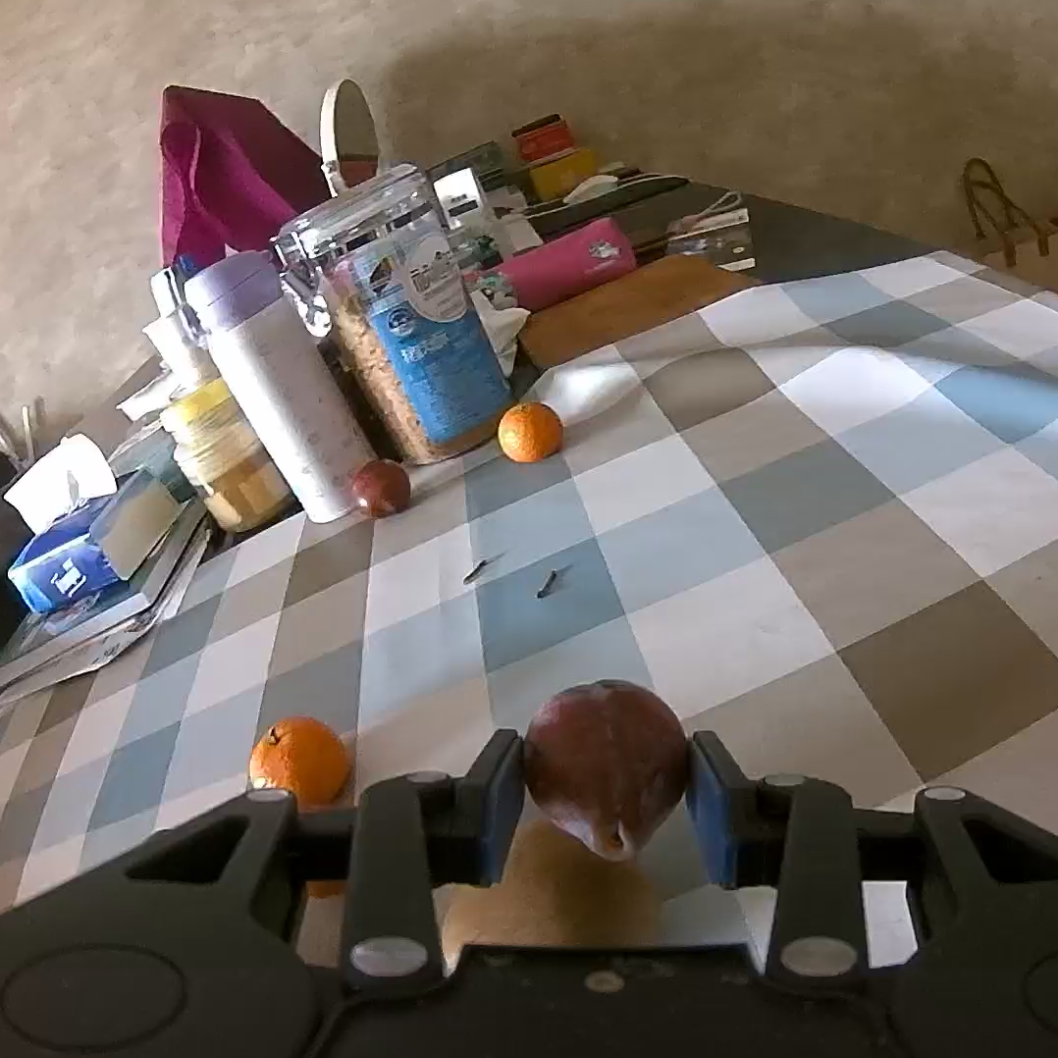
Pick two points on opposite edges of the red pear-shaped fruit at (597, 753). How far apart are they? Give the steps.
Actual size ≈ 3.0 cm
Edges: (540, 707), (670, 812)
Size in the image = sqrt((670 - 540)^2 + (812 - 707)^2) = 167 px
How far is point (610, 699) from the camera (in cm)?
12.9
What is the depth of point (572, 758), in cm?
12.3
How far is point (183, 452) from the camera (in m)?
0.48
